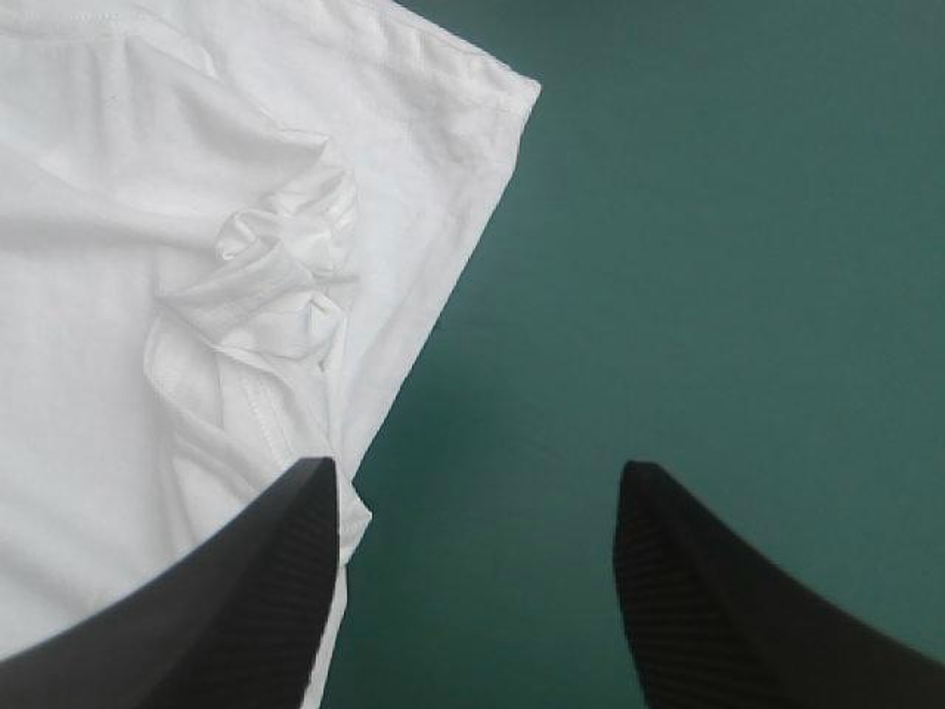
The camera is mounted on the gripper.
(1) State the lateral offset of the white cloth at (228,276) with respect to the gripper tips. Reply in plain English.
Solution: Best guess: 3.3 inches to the left.
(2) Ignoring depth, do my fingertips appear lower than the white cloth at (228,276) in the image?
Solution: Yes.
